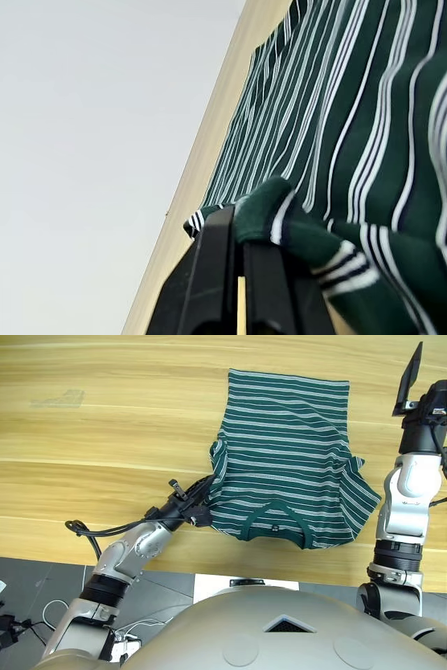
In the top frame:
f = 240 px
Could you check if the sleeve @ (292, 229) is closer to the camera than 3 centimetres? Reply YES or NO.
NO
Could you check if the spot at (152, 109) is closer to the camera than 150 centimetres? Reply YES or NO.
YES
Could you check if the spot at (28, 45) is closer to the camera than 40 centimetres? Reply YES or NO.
NO
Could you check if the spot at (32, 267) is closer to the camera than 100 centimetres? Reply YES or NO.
YES
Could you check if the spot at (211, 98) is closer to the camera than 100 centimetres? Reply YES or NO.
YES
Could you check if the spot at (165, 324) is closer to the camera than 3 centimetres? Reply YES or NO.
NO
